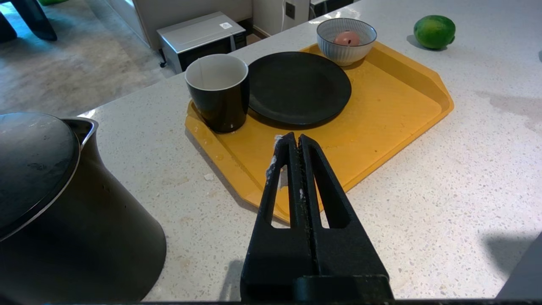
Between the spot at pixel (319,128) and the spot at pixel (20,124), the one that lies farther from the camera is the spot at pixel (319,128).
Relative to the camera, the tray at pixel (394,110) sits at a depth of 48.5 centimeters.
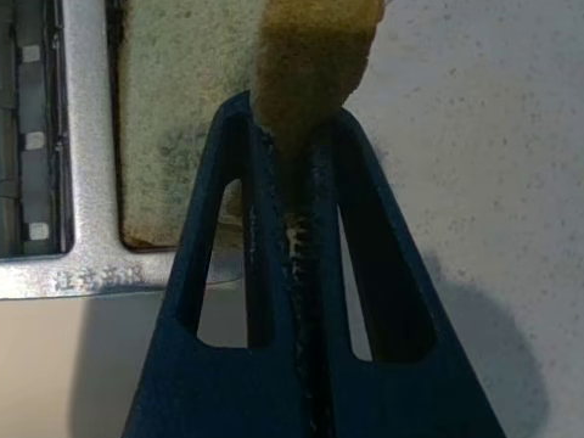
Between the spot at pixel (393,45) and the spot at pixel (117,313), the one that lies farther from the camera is the spot at pixel (393,45).
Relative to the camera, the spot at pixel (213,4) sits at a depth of 13.2 centimeters.
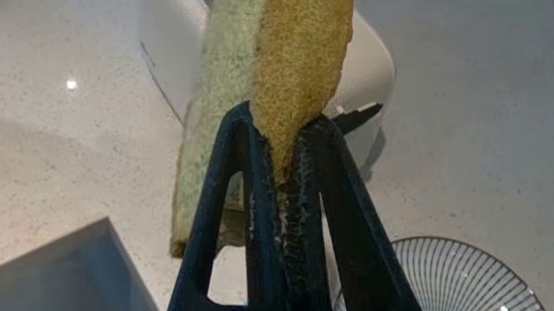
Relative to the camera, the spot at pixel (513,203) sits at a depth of 62.5 centimeters.
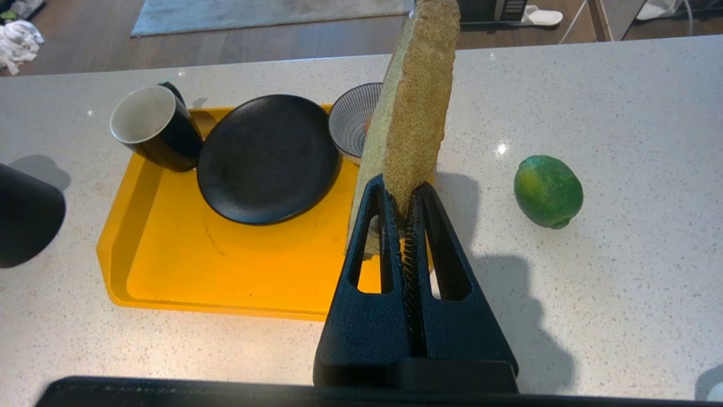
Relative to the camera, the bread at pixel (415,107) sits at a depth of 11.7 centimeters.
